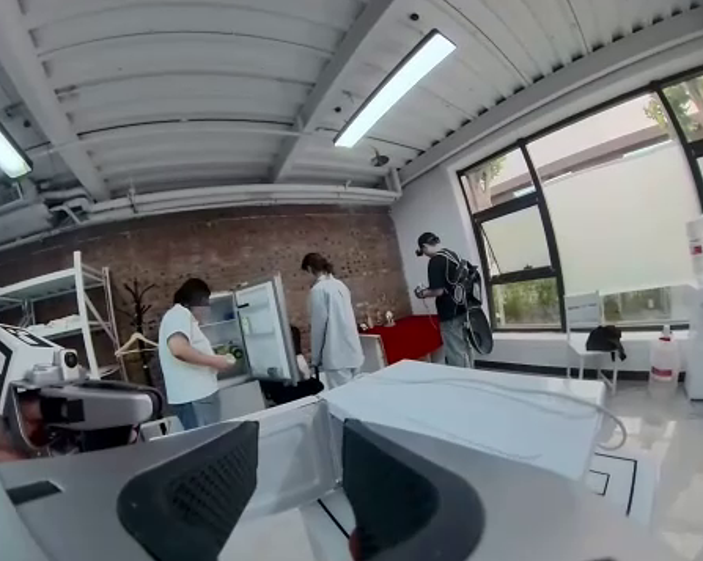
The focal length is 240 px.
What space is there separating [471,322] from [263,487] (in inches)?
87.88

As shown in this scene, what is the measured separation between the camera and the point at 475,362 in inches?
119.67

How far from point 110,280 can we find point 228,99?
83.23 inches

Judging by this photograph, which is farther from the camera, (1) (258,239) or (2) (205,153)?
(1) (258,239)

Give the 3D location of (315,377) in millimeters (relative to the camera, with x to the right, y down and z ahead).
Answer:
(-354, 1008, 2306)

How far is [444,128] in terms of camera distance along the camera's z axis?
263.2cm

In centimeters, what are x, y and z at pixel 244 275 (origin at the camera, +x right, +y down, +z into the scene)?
(-121.3, -7.2, 253.9)

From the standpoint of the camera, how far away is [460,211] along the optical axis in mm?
3060

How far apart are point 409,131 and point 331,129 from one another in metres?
0.954

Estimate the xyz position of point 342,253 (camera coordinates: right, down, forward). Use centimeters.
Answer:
(-12.4, -37.0, 329.2)

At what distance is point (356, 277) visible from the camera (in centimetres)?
335.0

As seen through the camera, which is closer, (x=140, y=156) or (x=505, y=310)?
(x=140, y=156)

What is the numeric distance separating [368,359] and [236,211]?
93.99 inches

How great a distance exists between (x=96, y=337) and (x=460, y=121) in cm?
464.6

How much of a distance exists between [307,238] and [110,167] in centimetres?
237.0

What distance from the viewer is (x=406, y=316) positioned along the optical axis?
374.1 cm

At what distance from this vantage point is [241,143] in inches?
81.46

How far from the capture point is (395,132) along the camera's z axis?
2.593 m

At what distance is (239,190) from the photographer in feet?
7.303

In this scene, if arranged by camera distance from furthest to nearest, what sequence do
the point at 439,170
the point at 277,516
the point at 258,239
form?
the point at 439,170
the point at 258,239
the point at 277,516

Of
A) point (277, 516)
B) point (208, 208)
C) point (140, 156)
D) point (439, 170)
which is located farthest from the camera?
point (439, 170)

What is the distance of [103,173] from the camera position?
1.501 m

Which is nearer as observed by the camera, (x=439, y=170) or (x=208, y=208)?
(x=208, y=208)
